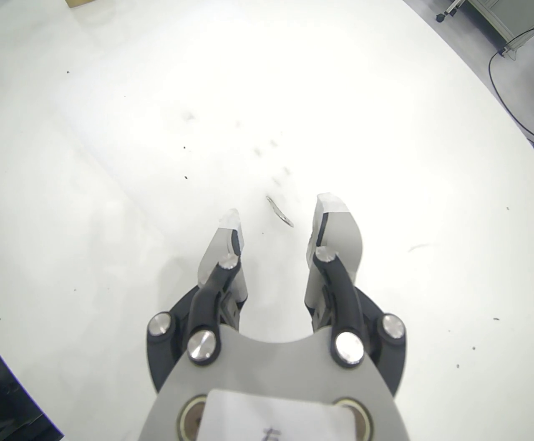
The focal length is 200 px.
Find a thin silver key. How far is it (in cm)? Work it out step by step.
Position in the image: (280, 212)
Edge pixels: (266, 197), (291, 227)
Size in the image = sqrt((291 - 266)^2 + (227 - 197)^2) = 39 px
Physical size: about 3.1 cm
Distance = focal length * physical size / size in the image = 200 * 3.1 / 39 = 15.9 cm
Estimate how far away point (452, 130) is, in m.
0.221
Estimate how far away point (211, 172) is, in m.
0.158
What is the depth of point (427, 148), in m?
0.206
